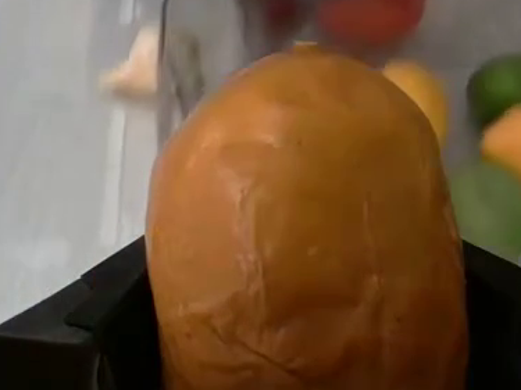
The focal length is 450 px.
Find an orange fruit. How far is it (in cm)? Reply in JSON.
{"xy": [309, 232], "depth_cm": 6.3}
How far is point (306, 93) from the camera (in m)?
0.073
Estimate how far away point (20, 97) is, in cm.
31.4
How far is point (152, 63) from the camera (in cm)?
29.3
